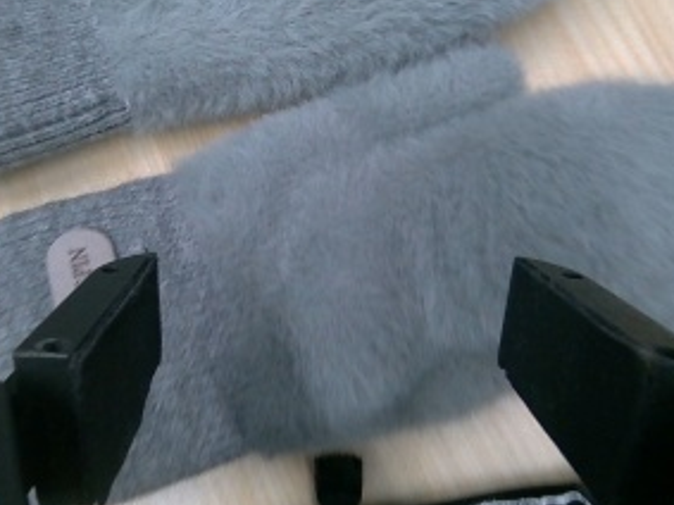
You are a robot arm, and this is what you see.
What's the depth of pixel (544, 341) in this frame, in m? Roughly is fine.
~0.09m
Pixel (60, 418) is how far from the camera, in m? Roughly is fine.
~0.06m
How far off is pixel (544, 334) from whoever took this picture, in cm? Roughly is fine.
~9cm
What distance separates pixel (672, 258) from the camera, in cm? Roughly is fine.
~15cm
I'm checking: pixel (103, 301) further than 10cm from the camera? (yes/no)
no
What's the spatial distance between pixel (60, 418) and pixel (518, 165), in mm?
~131mm
